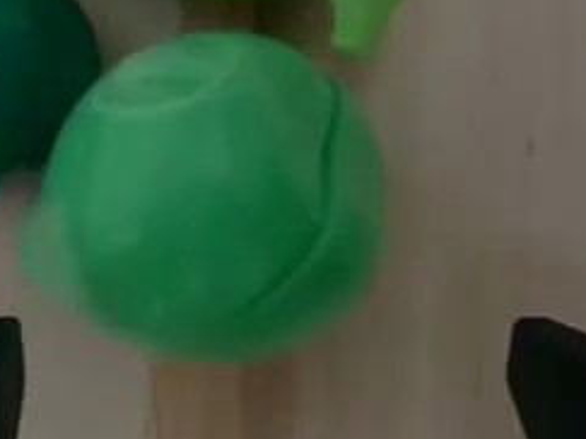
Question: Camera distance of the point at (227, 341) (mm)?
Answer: 103 millimetres

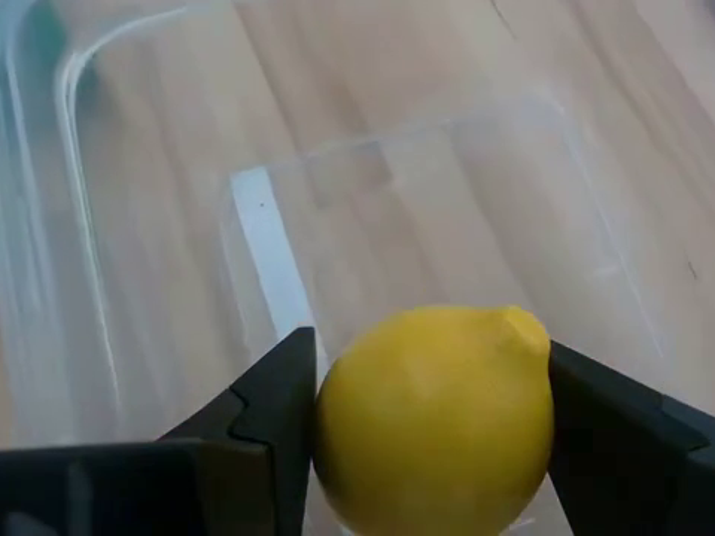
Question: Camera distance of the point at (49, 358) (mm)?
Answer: 145 millimetres

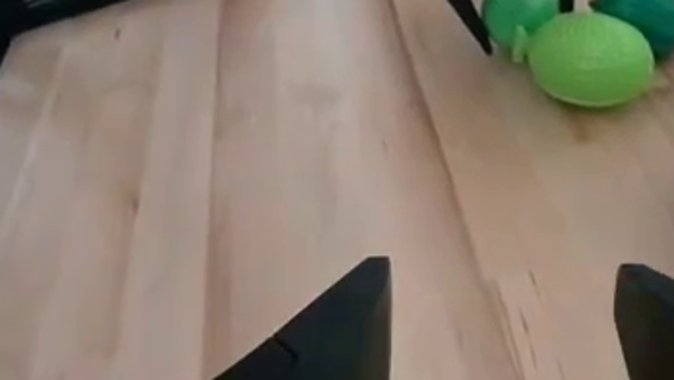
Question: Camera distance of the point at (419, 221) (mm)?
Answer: 324 millimetres

